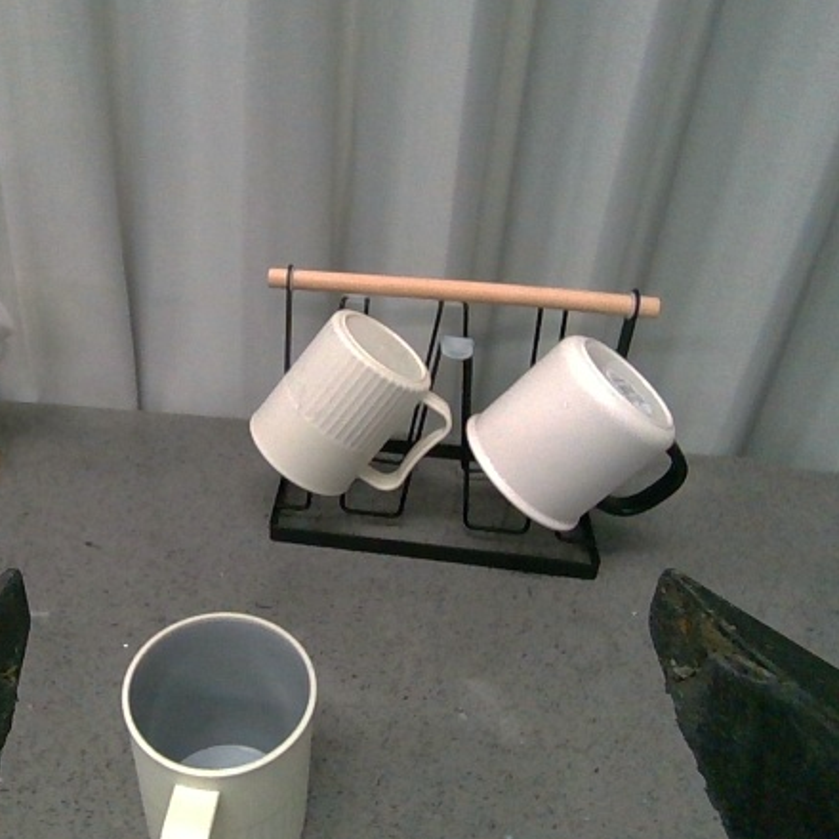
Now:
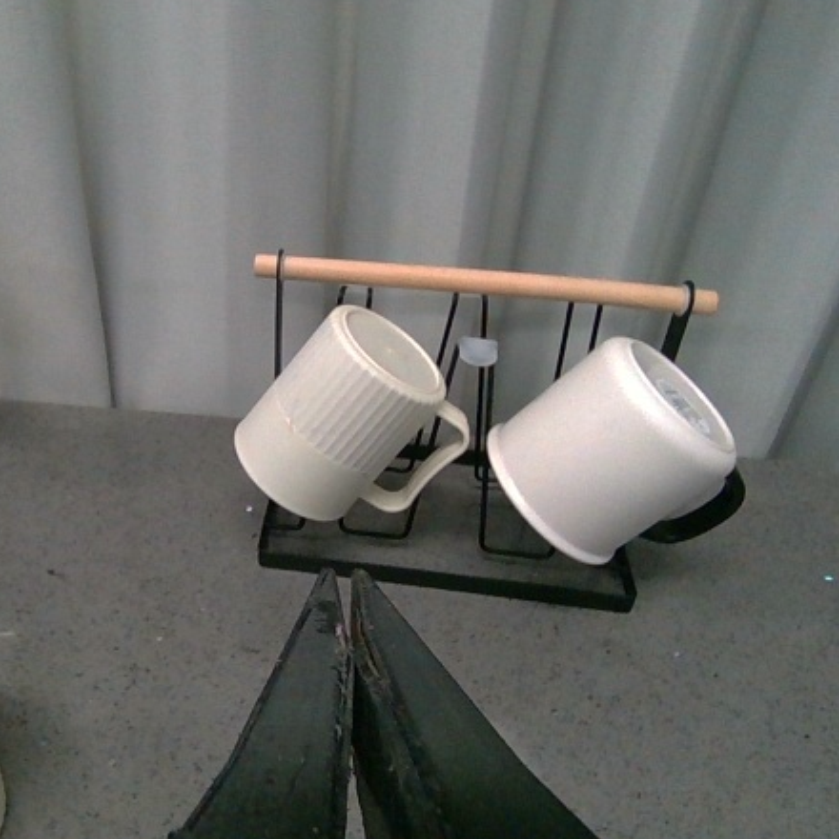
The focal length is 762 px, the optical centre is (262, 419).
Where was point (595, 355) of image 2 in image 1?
[555, 350]
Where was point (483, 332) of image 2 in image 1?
[464, 333]
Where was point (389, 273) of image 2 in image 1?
[383, 284]
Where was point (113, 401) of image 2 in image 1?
[139, 404]
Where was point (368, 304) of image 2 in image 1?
[366, 310]
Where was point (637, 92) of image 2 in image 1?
[597, 132]
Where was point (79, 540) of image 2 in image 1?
[112, 518]
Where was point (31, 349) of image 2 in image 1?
[68, 357]
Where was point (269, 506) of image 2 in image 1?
[280, 487]
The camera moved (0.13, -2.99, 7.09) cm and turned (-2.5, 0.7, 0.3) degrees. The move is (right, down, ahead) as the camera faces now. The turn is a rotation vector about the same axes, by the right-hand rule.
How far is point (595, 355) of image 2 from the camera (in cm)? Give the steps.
Same point in image 1: (555, 350)
Lens distortion: small
Without the rotation = (555, 350) rotated by (2.5, -0.7, -0.3) degrees = (545, 315)
Disparity in x = 545 - 595 = -50 px
Pixels from centre = 545 - 262 = 283 px
Depth = (focal length * move right - pixels from centre * move ahead) / disparity = (762 * 0.13 - 283 * 7.09) / (-50) = (99.06 - 2006.47) / (-50) = -1907.41 / (-50) = 38.1 cm
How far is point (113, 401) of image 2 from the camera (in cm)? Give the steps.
Same point in image 1: (139, 404)
Lens distortion: small
Without the rotation = (139, 404) rotated by (2.5, -0.7, -0.3) degrees = (129, 371)
Disparity in y = 371 - 401 = -30 px
Pixels from centre = 371 - 419 = -48 px
Depth = (focal length * move down - pixels from centre * move ahead) / disparity = (762 * (-2.99) - (-48) * 7.09) / (-30) = (-2278.38 - (-340.32)) / (-30) = -1938.06 / (-30) = 64.6 cm
